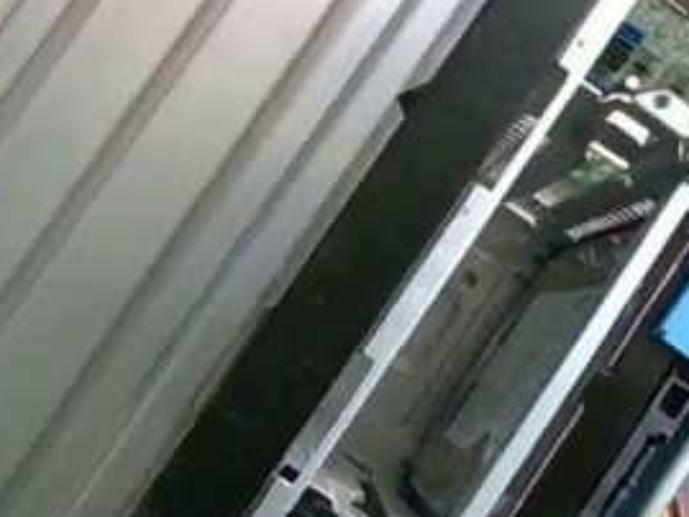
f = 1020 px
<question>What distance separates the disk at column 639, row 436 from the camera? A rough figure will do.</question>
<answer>9 inches</answer>
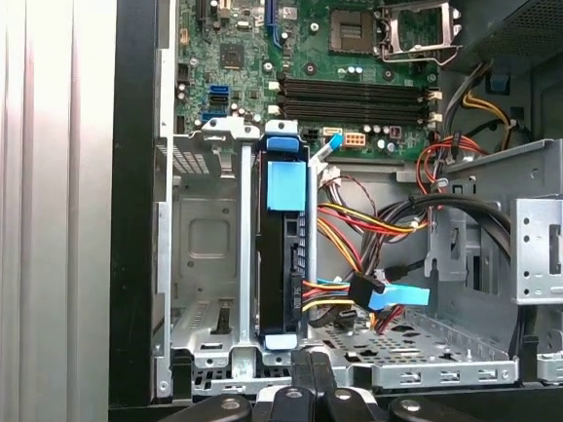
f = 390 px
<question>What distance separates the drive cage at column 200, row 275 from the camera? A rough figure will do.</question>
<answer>14 inches</answer>
